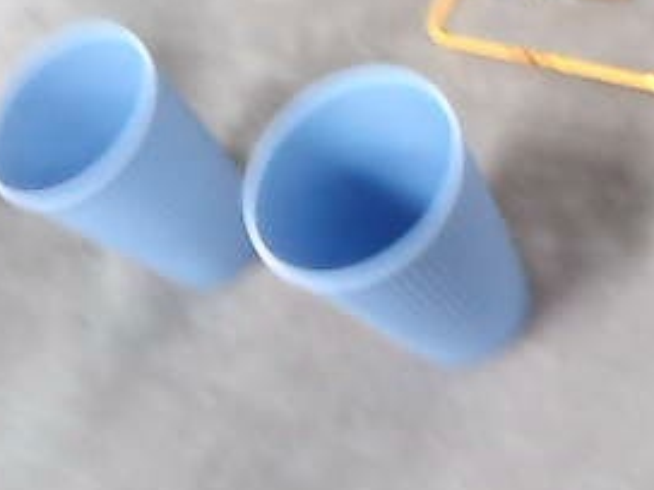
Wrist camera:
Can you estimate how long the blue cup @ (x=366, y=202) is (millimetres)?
about 118 millimetres

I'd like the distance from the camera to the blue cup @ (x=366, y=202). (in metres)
about 0.436 metres

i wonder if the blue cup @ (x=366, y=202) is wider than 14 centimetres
no

